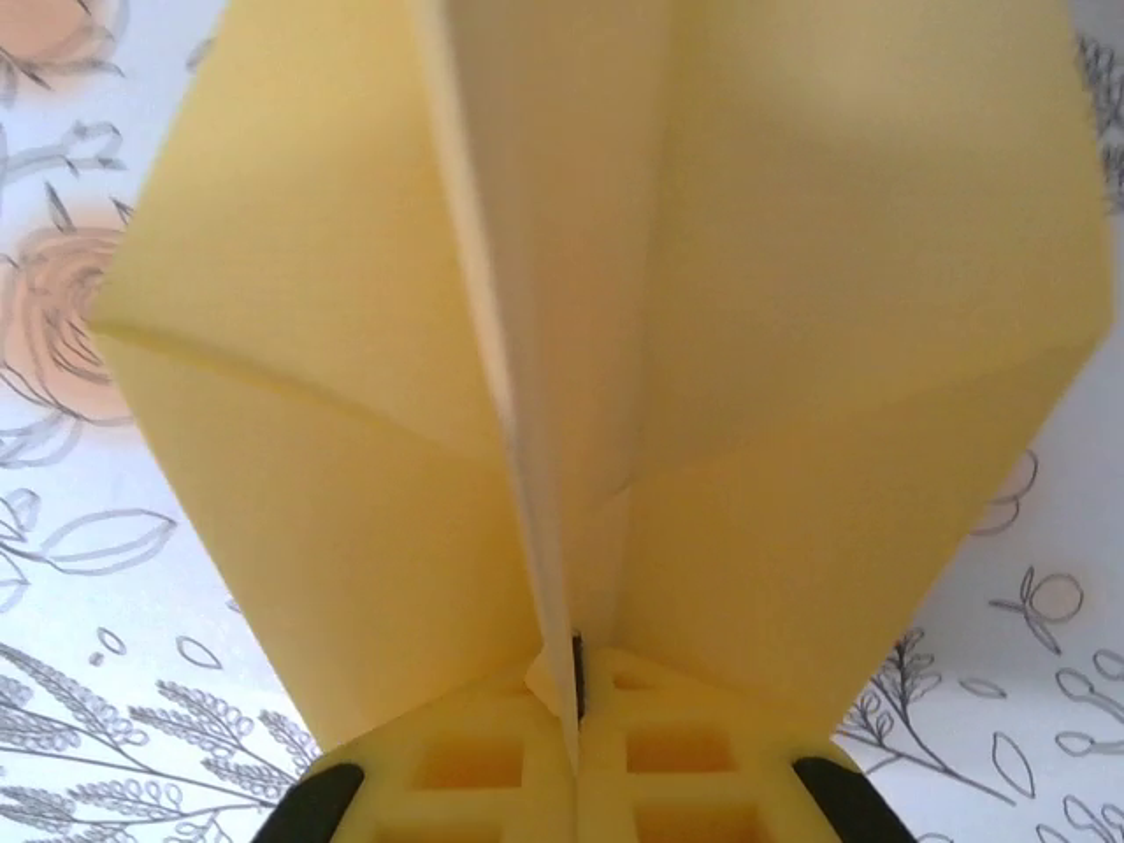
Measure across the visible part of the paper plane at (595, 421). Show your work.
Physical size: about 12.0 cm
Opposite edges: (139, 421), (1042, 421)
Size in pixels = 1042 - 139 = 903 px
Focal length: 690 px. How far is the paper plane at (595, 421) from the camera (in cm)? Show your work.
Depth = focal length * physical size / size in pixels = 690 * 12.0 / 903 = 9.2 cm
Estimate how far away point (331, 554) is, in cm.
9.4
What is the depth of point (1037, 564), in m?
0.091
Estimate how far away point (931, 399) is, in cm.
8.6
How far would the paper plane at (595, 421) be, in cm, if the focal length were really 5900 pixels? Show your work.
Depth = focal length * physical size / size in pixels = 5900 * 12.0 / 903 = 78.4 cm
